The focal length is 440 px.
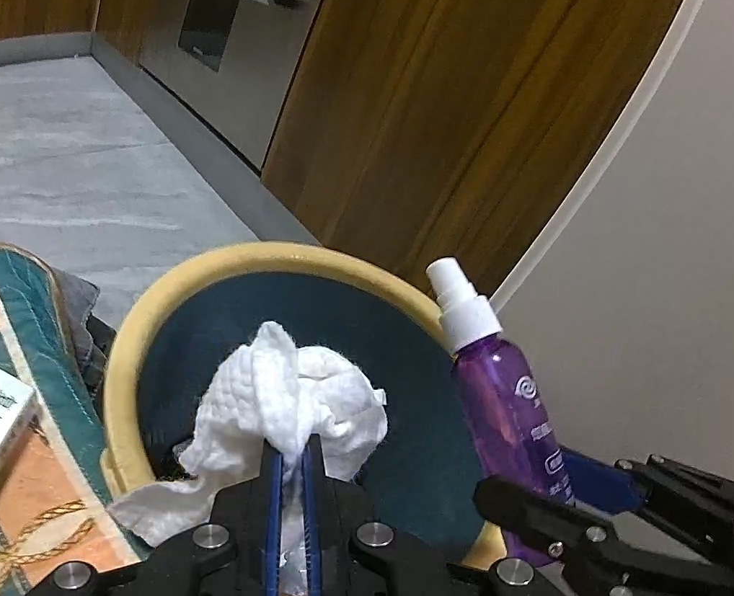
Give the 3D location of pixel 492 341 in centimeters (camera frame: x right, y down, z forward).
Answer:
(4.6, 1.5, 15.8)

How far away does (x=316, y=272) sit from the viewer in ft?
1.054

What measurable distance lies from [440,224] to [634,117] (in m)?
0.275

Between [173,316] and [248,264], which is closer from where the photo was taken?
[173,316]

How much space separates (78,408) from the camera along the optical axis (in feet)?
0.623

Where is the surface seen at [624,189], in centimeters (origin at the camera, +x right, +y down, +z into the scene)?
(17.8, -7.7, 25.9)

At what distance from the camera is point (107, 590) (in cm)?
5.5

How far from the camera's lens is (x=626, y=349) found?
28.1cm

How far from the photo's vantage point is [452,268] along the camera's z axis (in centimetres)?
17.1

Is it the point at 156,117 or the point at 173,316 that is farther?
the point at 156,117

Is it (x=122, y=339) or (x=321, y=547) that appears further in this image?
(x=122, y=339)

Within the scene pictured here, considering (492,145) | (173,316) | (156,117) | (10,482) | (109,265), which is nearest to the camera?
(10,482)

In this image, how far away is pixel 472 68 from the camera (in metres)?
0.415

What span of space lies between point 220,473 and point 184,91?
89.0 cm

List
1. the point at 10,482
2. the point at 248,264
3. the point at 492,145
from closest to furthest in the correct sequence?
the point at 10,482, the point at 248,264, the point at 492,145

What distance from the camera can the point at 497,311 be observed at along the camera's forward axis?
0.352m

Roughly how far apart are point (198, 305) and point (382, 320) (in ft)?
0.465

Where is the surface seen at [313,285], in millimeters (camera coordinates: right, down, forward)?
(-39, -10, 325)

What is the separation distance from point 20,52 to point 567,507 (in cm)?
164.3

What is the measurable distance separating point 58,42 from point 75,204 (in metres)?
0.935

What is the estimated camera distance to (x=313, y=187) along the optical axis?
0.614 metres

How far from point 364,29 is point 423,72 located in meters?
0.107

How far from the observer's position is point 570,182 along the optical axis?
0.384 meters
